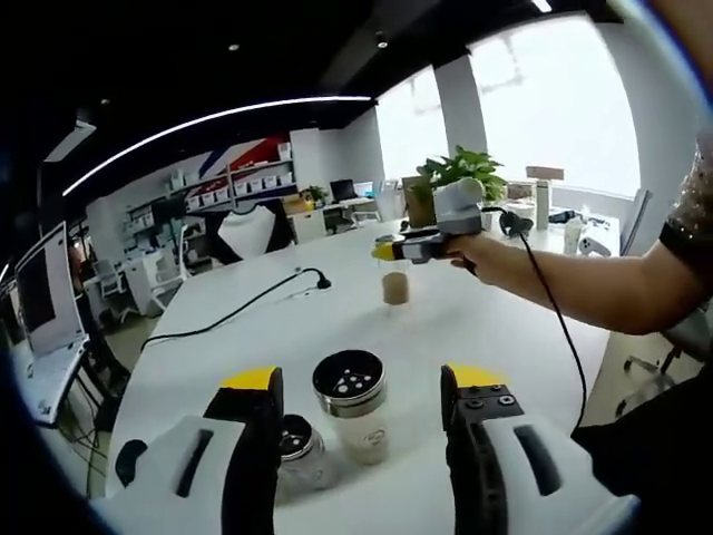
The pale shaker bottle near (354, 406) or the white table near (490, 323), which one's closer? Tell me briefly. Going with the pale shaker bottle.
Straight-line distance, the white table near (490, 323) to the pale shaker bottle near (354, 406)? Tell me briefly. Straight line: 32.0 cm.
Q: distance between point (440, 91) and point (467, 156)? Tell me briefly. approx 249.8 cm
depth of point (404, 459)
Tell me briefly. It's roughly 17.4 cm from the lens.
